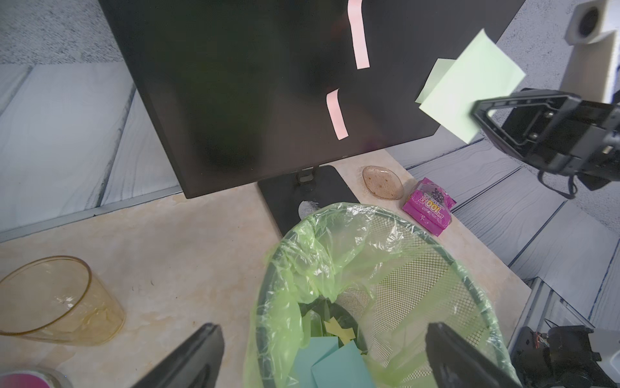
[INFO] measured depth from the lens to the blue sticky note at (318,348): 33.2 cm
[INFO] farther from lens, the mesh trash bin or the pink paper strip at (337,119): the pink paper strip
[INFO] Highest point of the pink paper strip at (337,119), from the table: 29.5 cm
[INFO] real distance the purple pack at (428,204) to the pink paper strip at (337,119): 41.4 cm
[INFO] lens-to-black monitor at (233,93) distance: 24.4 cm
